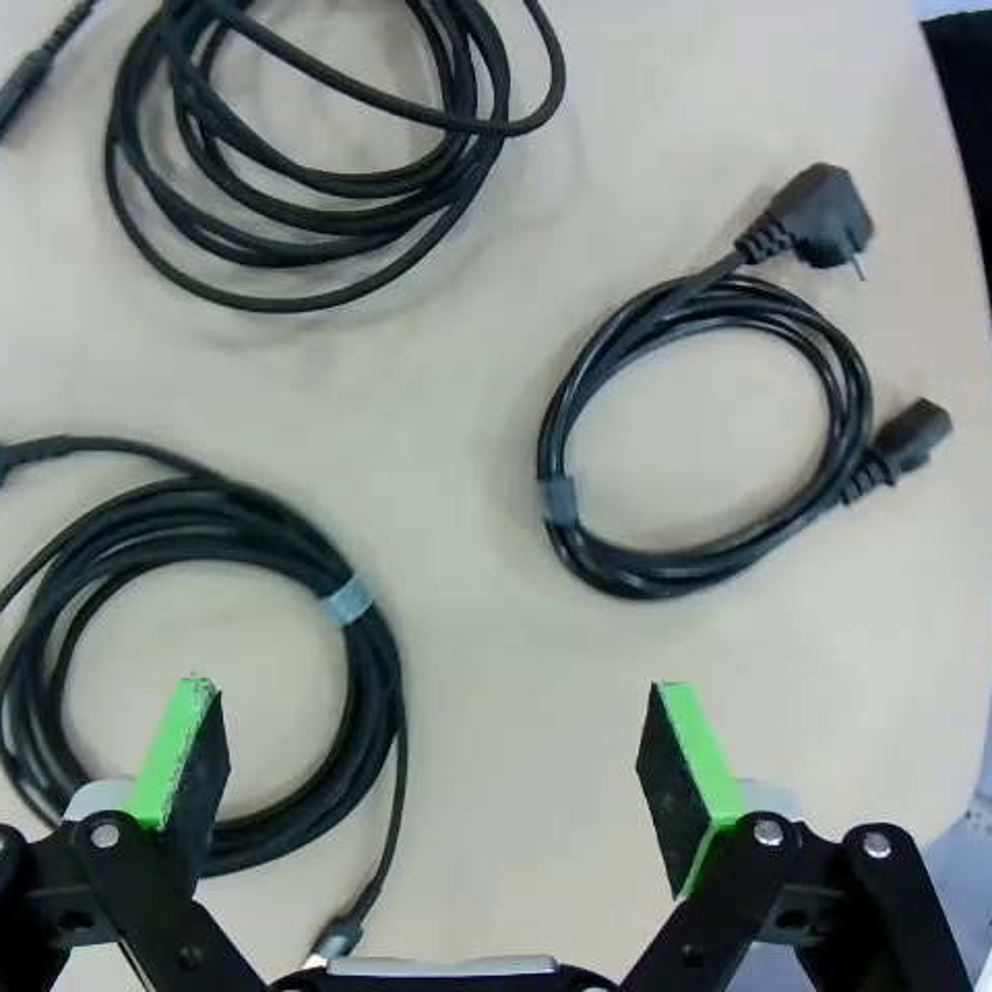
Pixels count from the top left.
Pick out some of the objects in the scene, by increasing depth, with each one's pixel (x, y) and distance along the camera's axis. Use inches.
coiled black cable: [474, 73], 8.7 in
coiled black cable: [716, 296], 10.0 in

